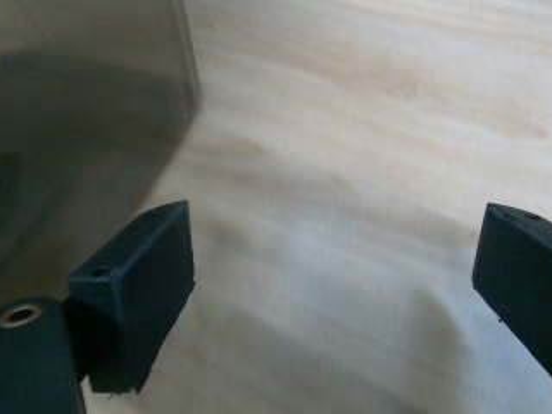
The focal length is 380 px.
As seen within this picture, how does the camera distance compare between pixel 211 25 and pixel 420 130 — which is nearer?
pixel 420 130

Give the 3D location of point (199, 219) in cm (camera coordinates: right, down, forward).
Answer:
(-2.7, 0.5, 13.4)

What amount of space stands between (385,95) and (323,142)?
38 mm

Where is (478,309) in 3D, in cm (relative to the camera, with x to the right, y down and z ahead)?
(6.1, 3.1, 10.9)

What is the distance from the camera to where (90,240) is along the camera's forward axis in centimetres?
12.0

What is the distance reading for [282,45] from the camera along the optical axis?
0.605 feet

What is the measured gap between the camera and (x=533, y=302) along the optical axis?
7.4 cm

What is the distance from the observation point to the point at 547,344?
0.070 meters

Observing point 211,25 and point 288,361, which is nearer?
point 288,361

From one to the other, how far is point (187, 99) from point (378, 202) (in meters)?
0.095

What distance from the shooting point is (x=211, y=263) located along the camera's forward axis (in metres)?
0.125

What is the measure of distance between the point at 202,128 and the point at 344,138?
5.9 cm

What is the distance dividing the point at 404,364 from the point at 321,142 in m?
0.086

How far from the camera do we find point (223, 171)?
14.5 cm

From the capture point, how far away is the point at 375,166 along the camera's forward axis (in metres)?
0.140

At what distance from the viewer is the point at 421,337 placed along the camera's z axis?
0.106m

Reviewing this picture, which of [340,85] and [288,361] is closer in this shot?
[288,361]
